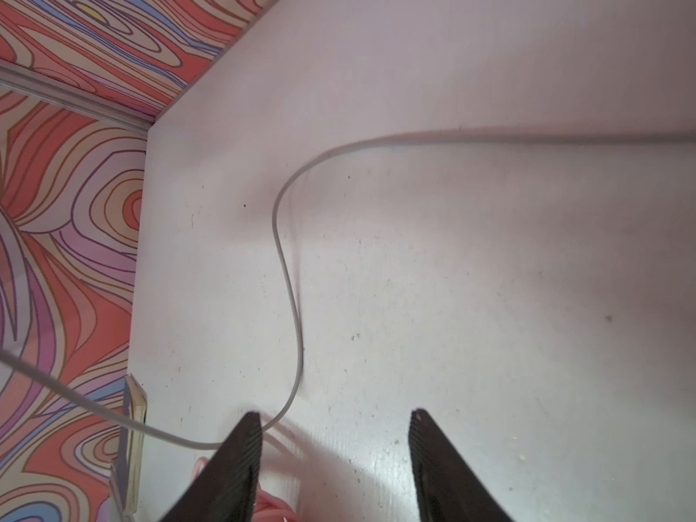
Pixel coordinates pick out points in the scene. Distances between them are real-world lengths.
What's the straight distance from the spot at pixel column 236, row 366 over to the spot at pixel column 145, row 289? Reply in plain English.
Answer:
The spot at pixel column 236, row 366 and the spot at pixel column 145, row 289 are 0.374 metres apart.
the spot at pixel column 135, row 205 further than 0.28 metres from cam
Answer:
yes
Which lies at a shorter distance from the camera: the spot at pixel column 236, row 366 or the spot at pixel column 56, row 120? Reply in plain English.
Answer:
In this photo, of the spot at pixel column 236, row 366 and the spot at pixel column 56, row 120, the one closer to the camera is the spot at pixel column 236, row 366.
